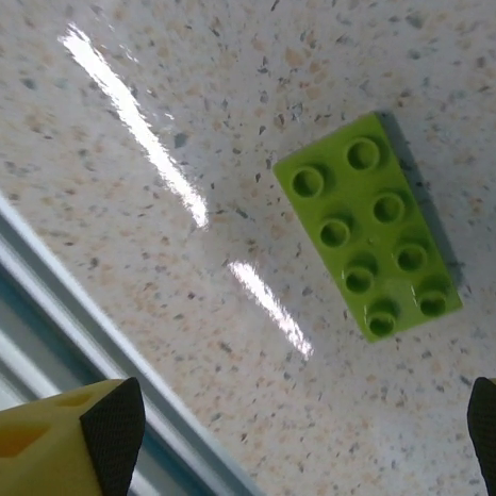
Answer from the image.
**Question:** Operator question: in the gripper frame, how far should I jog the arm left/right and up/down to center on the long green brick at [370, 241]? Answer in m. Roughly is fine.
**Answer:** right: 0.02, then up: 0.02

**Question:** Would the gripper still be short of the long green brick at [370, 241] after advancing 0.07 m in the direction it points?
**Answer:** no

